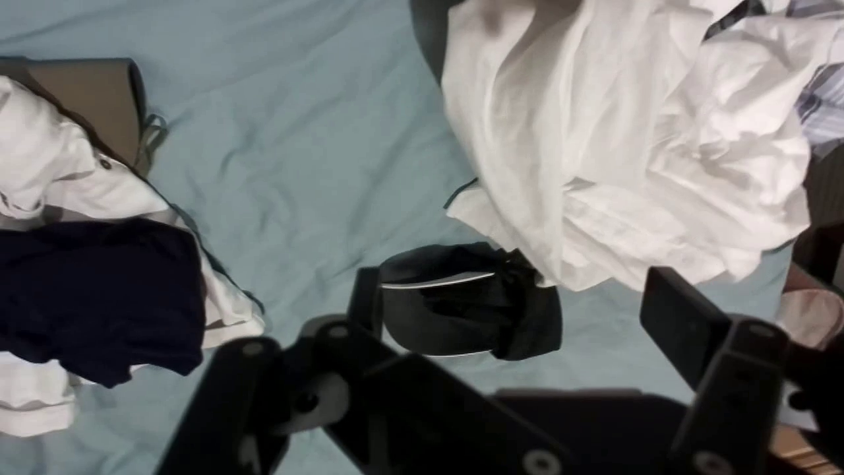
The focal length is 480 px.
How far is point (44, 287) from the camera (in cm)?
41.1
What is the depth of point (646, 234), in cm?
39.3
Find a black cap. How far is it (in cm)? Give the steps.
Position in the image: (461, 306)
Edge pixels: (467, 354), (473, 243)
Span in pixels = sqrt((473 - 467)^2 + (354 - 243)^2) = 111 px
Physical span: about 14.0 cm
Distance = focal length * physical span / span in pixels = 480 * 14.0 / 111 = 60.5 cm
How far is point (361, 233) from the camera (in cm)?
52.8
